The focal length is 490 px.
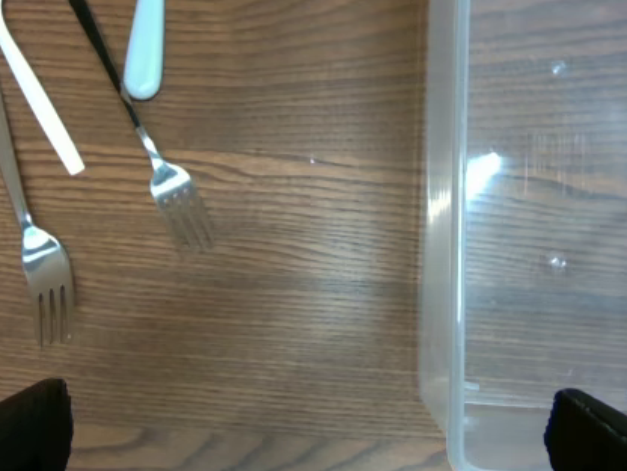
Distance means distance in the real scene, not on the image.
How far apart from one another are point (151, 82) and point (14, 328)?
0.163 m

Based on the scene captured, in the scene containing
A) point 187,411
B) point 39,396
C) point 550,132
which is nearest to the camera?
point 39,396

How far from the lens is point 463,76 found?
21.0 centimetres

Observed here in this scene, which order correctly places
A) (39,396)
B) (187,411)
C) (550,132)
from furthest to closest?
(550,132) > (187,411) > (39,396)

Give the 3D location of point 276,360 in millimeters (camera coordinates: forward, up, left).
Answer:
(282, -71, 21)

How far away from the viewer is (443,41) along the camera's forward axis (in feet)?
0.980

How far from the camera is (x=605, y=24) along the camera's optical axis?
30.6 cm

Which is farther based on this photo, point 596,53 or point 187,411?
point 596,53

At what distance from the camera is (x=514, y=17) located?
30.4 centimetres

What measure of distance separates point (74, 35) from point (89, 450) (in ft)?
0.798

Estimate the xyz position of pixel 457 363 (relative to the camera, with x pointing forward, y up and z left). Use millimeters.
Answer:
(197, -51, -58)

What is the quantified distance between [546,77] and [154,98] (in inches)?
9.46

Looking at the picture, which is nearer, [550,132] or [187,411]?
[187,411]

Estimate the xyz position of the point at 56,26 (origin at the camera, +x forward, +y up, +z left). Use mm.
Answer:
(293, 127, 156)

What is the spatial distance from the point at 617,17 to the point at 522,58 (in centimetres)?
6.9

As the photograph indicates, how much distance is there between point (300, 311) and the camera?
28.5 cm

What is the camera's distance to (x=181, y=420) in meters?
0.277

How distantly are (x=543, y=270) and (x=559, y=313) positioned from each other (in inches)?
1.05

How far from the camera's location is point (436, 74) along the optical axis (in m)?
0.299

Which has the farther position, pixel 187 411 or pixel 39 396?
pixel 187 411

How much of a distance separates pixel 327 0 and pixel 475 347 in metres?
0.228

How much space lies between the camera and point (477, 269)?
290mm

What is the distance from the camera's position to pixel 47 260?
0.282 m
